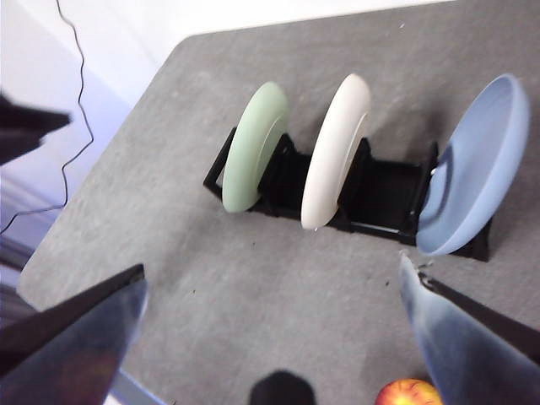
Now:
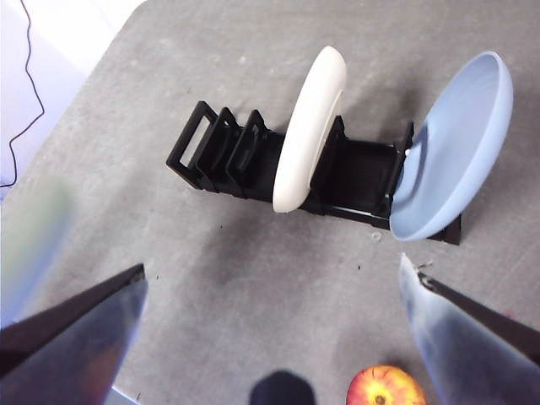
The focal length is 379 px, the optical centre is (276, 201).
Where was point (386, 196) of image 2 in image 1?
[412, 213]
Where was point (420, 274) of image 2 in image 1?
on the gripper
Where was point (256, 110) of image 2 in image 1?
[285, 134]
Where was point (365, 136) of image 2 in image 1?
[392, 156]
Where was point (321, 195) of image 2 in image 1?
[348, 213]
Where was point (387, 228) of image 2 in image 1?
[414, 244]
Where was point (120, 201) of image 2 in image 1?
[160, 220]
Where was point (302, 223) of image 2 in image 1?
[331, 240]
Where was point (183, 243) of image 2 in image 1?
[218, 259]
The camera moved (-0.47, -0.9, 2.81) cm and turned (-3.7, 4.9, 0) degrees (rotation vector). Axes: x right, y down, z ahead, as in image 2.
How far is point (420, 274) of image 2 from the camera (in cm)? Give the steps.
Same point in image 1: it moves with the camera, so can't triangulate
Estimated depth ≈ 12.3 cm
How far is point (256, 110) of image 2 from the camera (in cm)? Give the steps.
Same point in image 1: (285, 134)
Lens distortion: small
Without the rotation = (285, 134) rotated by (3.7, -4.9, 0) degrees = (252, 108)
Parallax in x = 252 - 256 = -4 px, too small to triangulate
Estimated depth ≈ 54.5 cm
